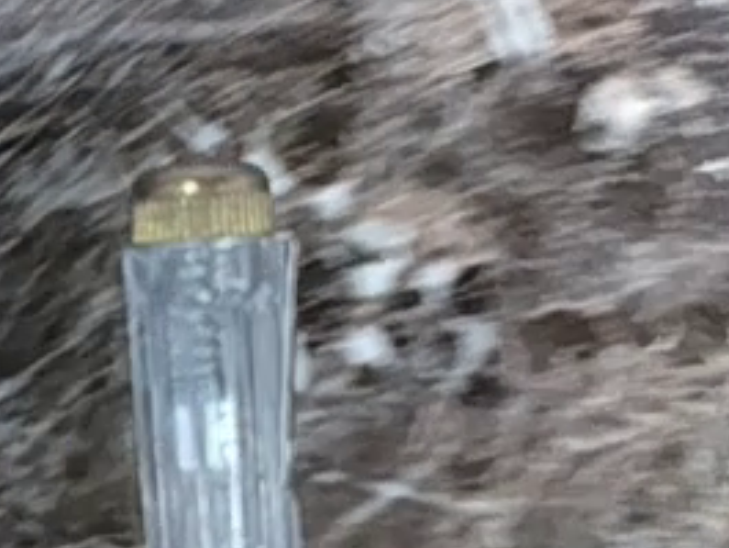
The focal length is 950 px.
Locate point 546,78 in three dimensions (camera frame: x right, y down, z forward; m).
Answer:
(0.031, -0.033, 0.159)

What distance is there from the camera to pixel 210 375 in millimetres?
78

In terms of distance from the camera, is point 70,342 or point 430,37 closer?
point 70,342

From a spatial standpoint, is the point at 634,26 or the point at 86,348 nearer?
the point at 86,348

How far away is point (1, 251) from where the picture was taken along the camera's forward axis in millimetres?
130

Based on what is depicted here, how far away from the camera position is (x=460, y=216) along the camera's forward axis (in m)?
0.15

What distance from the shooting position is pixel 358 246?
145mm

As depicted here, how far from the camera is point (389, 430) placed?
0.14 m

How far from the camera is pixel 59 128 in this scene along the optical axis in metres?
0.14

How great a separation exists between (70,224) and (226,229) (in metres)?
0.07

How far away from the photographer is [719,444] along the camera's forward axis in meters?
0.16

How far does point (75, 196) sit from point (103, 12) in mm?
30

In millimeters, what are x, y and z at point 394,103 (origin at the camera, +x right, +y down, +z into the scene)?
(5, -27, 150)

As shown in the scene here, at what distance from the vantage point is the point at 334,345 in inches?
5.55

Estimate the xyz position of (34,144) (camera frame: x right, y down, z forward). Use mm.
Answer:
(-49, -20, 134)

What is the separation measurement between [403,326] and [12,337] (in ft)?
0.19

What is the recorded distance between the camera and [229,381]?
0.256ft

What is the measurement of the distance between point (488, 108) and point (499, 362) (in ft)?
0.14

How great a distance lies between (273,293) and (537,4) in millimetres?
103

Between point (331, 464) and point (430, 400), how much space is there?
18 millimetres

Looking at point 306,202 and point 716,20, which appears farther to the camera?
point 716,20
